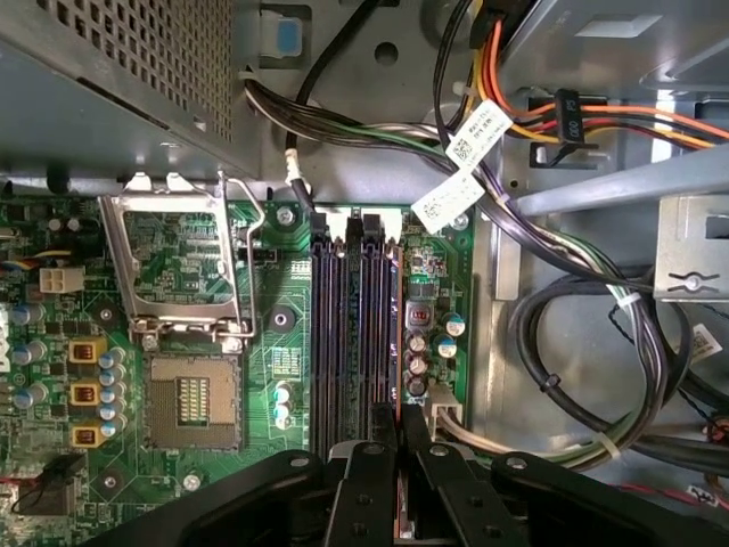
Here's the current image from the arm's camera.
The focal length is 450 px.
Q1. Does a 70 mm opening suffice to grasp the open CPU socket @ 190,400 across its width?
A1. Yep

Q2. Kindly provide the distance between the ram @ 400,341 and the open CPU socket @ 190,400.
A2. 94 mm

